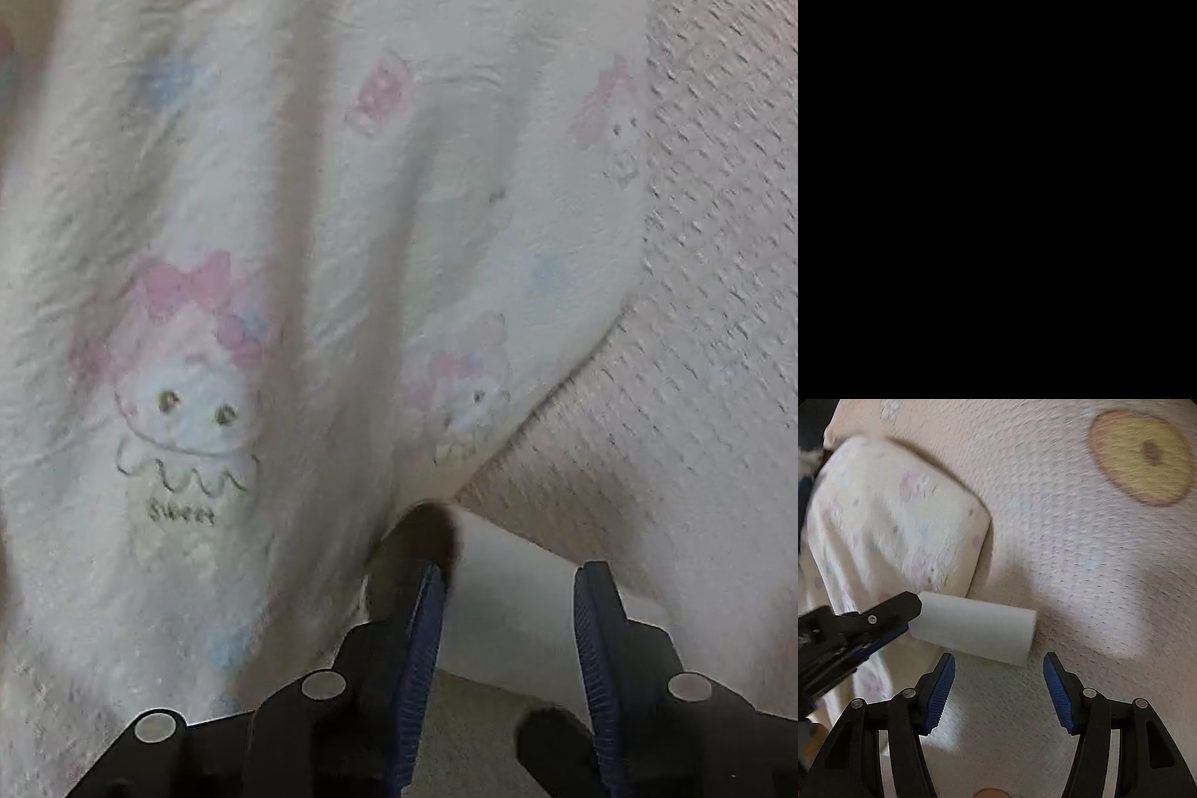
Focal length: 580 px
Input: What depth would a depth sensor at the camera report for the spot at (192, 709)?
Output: ~9.3 cm
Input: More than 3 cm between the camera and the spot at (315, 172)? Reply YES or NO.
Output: YES
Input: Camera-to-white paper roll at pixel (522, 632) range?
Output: ~13.0 cm
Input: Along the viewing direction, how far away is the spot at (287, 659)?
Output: ~11.1 cm
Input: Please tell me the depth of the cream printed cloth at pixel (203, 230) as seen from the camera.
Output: ~7.0 cm
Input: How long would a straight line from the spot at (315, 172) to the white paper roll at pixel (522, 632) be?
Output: ~11.1 cm
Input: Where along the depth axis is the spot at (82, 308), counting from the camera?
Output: ~6.7 cm
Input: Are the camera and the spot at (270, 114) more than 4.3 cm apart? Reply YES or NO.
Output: YES
